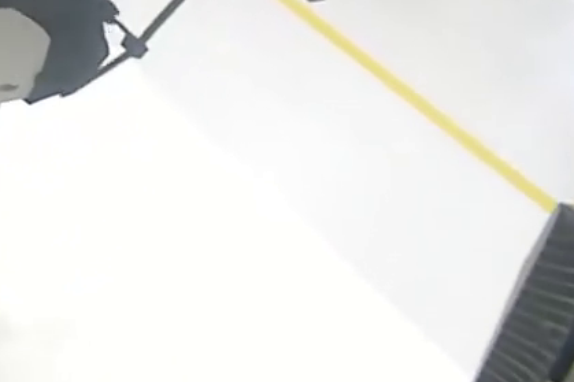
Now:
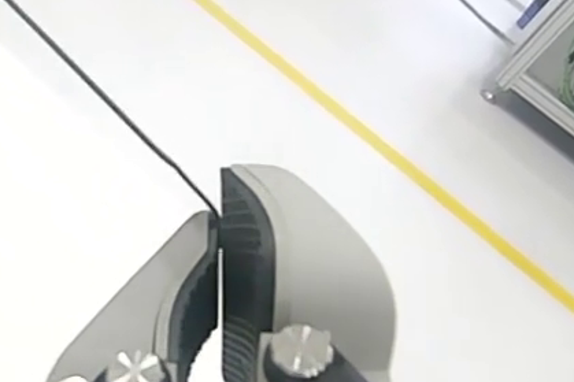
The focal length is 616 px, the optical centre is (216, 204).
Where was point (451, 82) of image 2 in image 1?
out of view
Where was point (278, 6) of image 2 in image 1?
[427, 52]
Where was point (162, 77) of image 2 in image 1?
[309, 125]
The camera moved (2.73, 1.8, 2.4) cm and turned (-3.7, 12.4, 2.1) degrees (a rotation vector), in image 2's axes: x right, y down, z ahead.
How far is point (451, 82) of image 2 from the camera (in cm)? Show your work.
In image 1: out of view, so can't triangulate
Estimated depth: about 292.7 cm
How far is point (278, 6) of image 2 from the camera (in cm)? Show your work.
In image 1: (427, 52)
Lens distortion: small
With the camera's turn undone = (427, 52) rotated by (3.7, -12.4, -2.1) degrees = (283, 12)
Shift in y = 12 - 6 = 6 px, too small to triangulate
Estimated depth: about 262.3 cm
